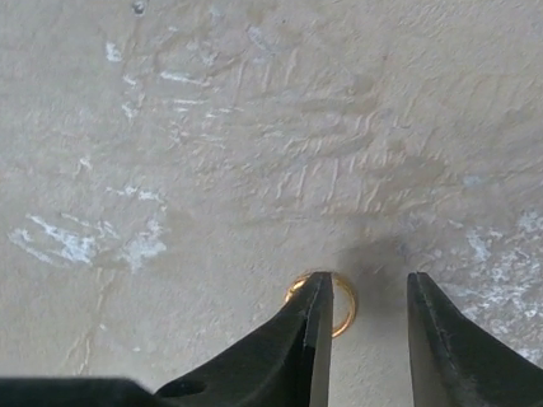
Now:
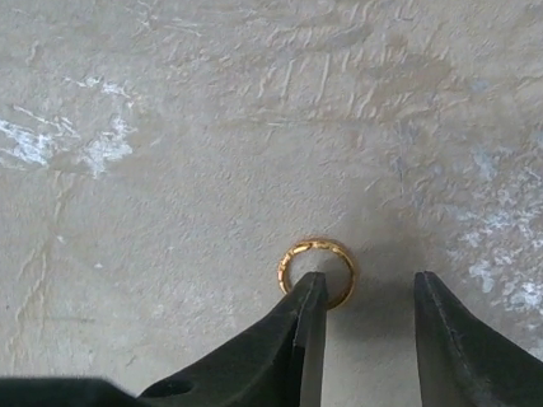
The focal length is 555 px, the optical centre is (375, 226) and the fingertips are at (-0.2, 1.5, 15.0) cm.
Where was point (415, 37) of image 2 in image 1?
[412, 142]
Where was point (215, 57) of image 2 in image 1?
[238, 166]
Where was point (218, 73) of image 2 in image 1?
[240, 178]
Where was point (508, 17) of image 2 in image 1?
[492, 121]
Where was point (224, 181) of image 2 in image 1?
[248, 270]
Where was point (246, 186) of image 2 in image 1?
[267, 274]
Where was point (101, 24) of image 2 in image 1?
[138, 142]
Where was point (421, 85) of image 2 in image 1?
[419, 182]
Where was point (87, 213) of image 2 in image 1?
[126, 303]
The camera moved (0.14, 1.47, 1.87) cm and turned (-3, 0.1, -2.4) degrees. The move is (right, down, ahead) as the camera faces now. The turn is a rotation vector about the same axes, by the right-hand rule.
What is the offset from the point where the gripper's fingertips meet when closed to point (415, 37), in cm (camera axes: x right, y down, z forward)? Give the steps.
In image 1: (412, 142)
Lens distortion: small
Without the rotation = (412, 142) rotated by (3, -0.1, 2.4) degrees = (415, 114)
Disparity in y = 114 − 37 = 77 px
Pixels from centre = 114 − 226 = -112 px
Depth = (focal length × move down − pixels from centre × move ahead) ÷ disparity = (555 × 1.47 − (-112) × 1.87) ÷ 77 = (815.85 − (-209.44)) ÷ 77 = 1025.29 ÷ 77 = 13.3 cm
Right of the camera = (x − centre x) × depth ÷ focal length = (415 − 375) × 13.3 ÷ 555 = 1.0 cm
Down from the camera = (y − centre y) × depth ÷ focal length = (37 − 226) × 13.3 ÷ 555 = -4.5 cm
From the fingertips = (right, down, depth) − fingertips = (1.0, -4.5, 13.3) − (-0.2, 1.5, 15.0) = (1.2, -6.0, -1.7) cm
Would the fingertips close on that exact spot? no
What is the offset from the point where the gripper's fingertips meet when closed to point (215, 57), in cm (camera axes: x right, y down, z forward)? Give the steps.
In image 1: (238, 166)
Lens distortion: small
Without the rotation = (238, 166) rotated by (3, -0.1, 2.4) degrees = (239, 131)
Disparity in y = 131 − 57 = 74 px
Pixels from centre = 131 − 226 = -95 px
Depth = (focal length × move down − pixels from centre × move ahead) ÷ disparity = (555 × 1.47 − (-95) × 1.87) ÷ 74 = (815.85 − (-177.65)) ÷ 74 = 993.5 ÷ 74 = 13.4 cm
Right of the camera = (x − centre x) × depth ÷ focal length = (215 − 375) × 13.4 ÷ 555 = -3.9 cm
Down from the camera = (y − centre y) × depth ÷ focal length = (57 − 226) × 13.4 ÷ 555 = -4.1 cm
From the fingertips = (right, down, depth) − fingertips = (-3.9, -4.1, 13.4) − (-0.2, 1.5, 15.0) = (-3.7, -5.6, -1.6) cm
Would the fingertips close on that exact spot? no
